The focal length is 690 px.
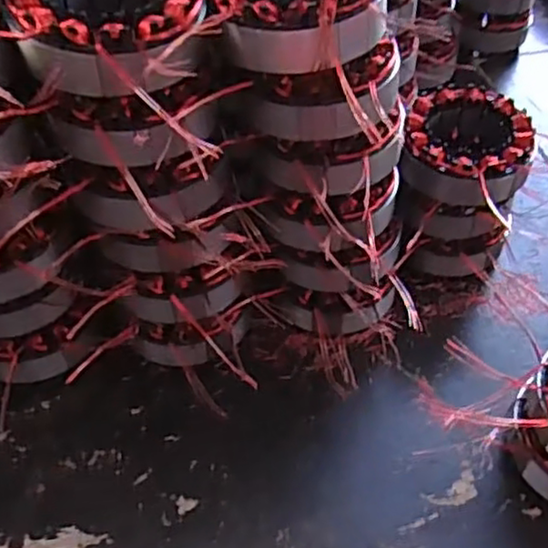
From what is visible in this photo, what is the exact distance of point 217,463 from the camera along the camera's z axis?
40.7 cm

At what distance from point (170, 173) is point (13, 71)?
0.273ft

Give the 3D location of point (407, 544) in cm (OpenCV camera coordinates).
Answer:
(7.4, 15.0, 37.1)

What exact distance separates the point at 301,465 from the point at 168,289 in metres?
0.13

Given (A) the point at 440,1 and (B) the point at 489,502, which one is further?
(A) the point at 440,1

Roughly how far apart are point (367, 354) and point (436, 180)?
12.2cm

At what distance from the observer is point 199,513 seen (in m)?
0.39

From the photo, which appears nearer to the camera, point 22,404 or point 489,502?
point 489,502

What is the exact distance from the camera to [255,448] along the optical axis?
16.32 inches

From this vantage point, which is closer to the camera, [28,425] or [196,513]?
[196,513]

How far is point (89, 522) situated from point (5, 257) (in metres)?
0.15

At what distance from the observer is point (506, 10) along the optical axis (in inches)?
26.06

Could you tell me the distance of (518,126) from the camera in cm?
44.3

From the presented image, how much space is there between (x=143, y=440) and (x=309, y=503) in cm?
10.9

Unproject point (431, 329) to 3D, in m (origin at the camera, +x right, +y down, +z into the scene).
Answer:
(0.110, 0.039, 0.476)

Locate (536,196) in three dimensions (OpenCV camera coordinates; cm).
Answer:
(21.6, -6.4, 55.9)

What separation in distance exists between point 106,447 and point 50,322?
83 mm

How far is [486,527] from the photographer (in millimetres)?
378

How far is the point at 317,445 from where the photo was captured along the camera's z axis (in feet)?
1.36

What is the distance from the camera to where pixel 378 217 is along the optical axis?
1.362 feet

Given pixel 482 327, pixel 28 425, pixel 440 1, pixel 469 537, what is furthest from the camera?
pixel 440 1

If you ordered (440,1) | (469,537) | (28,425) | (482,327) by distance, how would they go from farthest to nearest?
1. (440,1)
2. (482,327)
3. (28,425)
4. (469,537)

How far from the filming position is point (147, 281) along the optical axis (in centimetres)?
40.7
